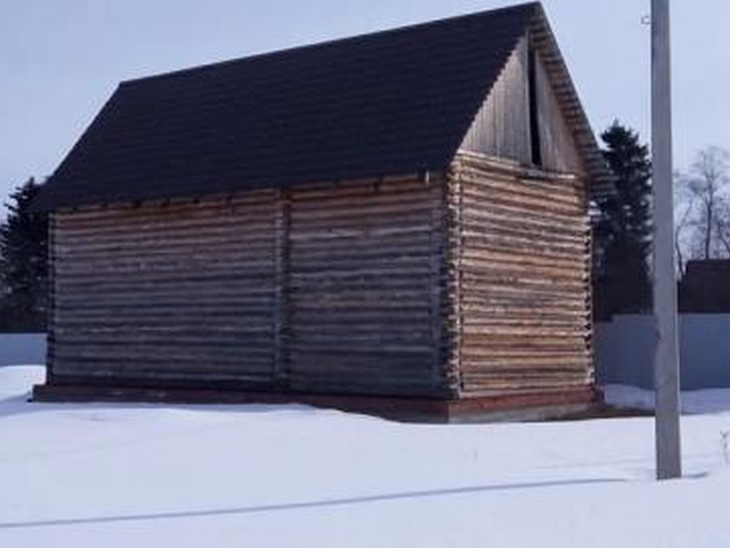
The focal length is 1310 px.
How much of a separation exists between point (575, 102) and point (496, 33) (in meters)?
2.99

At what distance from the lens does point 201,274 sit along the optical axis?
25772mm

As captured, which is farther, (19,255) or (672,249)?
(19,255)

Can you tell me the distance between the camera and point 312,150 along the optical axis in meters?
24.6

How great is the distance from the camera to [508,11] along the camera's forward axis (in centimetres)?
2499

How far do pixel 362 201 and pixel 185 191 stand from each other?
4.14 meters

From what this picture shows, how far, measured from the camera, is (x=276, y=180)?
24.3 metres

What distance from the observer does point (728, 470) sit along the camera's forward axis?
14726mm

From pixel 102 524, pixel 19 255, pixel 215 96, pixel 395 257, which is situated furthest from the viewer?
pixel 19 255

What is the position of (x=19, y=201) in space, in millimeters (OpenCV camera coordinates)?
(-17263, -3592, 64476)

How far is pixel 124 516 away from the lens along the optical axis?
11.4m

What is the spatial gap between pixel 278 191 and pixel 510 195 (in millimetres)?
4389

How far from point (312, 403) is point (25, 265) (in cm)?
4454

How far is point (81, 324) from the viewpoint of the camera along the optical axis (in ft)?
90.4

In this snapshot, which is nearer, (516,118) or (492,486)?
(492,486)

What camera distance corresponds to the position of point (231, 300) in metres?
25.1

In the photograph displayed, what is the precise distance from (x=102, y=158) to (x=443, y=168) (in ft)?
31.8

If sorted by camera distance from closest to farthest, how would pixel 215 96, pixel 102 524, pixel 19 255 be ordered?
pixel 102 524 < pixel 215 96 < pixel 19 255

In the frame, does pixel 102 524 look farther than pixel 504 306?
No

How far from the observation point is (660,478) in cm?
1391

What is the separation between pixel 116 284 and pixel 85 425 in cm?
800

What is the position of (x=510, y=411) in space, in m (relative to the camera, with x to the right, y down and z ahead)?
(2.57, 2.43, 23.97)

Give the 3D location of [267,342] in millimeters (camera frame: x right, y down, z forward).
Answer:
(-1809, 1275, 24532)
